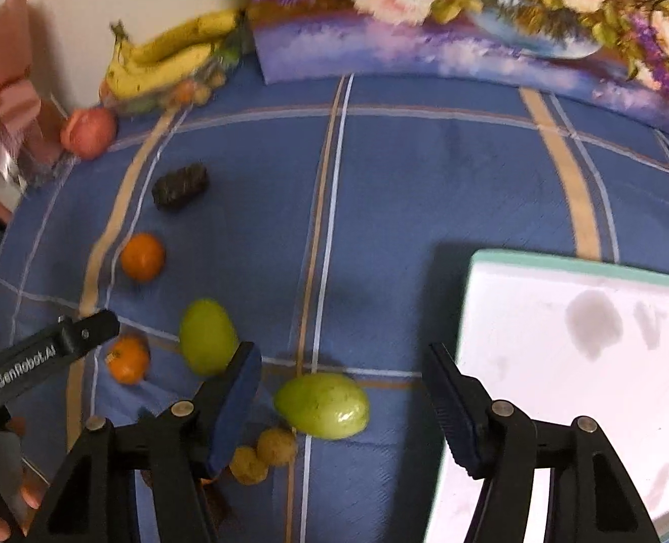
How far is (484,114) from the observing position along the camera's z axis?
0.238 meters

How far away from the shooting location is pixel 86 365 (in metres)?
0.199

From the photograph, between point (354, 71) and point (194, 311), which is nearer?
point (194, 311)

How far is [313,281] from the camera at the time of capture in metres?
0.200

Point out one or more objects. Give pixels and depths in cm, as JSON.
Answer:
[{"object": "green mango", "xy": [323, 405], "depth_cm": 14.1}, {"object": "white tray", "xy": [589, 366], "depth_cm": 14.6}]

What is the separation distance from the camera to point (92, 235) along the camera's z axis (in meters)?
0.255

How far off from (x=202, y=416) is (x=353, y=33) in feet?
1.091

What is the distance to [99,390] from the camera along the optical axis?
188mm

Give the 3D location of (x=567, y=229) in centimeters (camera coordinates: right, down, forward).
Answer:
(17.3, -3.1, 18.2)

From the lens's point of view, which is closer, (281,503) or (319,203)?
(281,503)

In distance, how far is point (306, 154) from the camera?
24.3 centimetres

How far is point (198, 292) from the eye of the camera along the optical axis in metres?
0.209

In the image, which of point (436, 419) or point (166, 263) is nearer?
point (436, 419)

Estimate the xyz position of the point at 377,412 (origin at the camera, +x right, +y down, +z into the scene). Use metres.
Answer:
(0.024, 0.081, 0.163)

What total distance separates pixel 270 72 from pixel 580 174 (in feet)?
1.083

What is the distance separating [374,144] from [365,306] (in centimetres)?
13.4

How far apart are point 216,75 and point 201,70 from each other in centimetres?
2.5

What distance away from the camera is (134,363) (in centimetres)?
18.0
